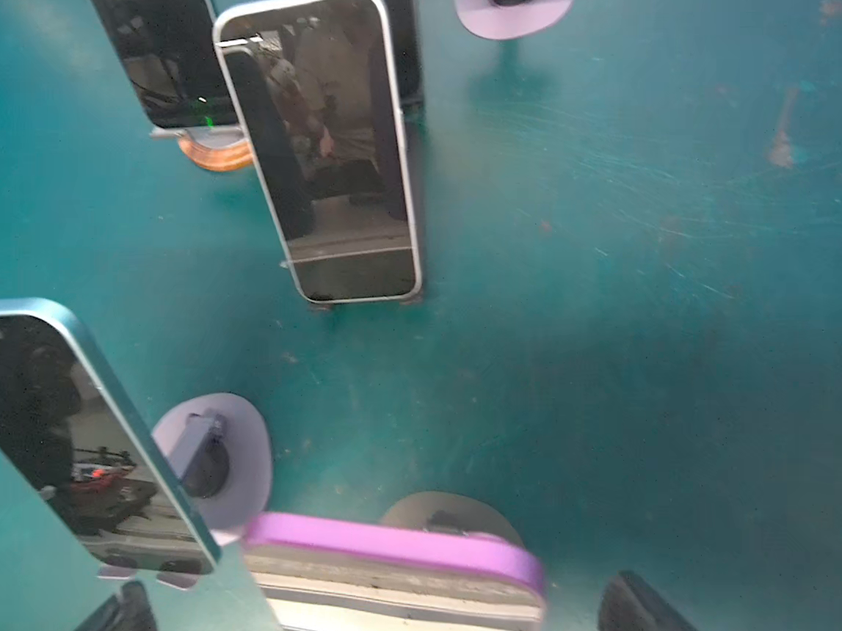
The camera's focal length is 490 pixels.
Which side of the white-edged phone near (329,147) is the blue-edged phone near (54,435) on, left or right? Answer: Left.
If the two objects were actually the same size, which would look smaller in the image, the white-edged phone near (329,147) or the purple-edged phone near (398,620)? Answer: The white-edged phone.
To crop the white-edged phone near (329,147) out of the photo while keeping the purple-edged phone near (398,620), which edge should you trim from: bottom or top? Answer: Top.
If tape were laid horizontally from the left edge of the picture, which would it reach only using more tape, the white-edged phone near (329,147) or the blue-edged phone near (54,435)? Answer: The white-edged phone.
